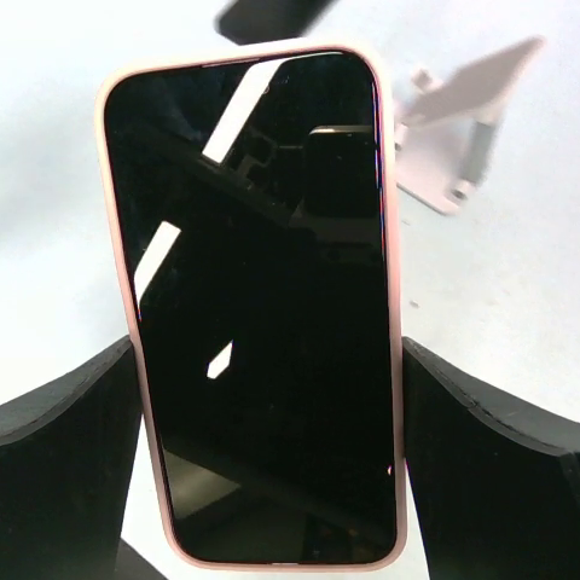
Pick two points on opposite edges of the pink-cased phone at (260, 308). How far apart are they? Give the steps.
Physical span ≈ 7.4 cm
Edges: (127, 315), (399, 301)
Span in pixels = sqrt((399 - 127)^2 + (315 - 301)^2) = 272 px
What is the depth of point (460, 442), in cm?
9.1
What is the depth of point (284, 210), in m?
0.122
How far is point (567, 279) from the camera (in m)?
0.355
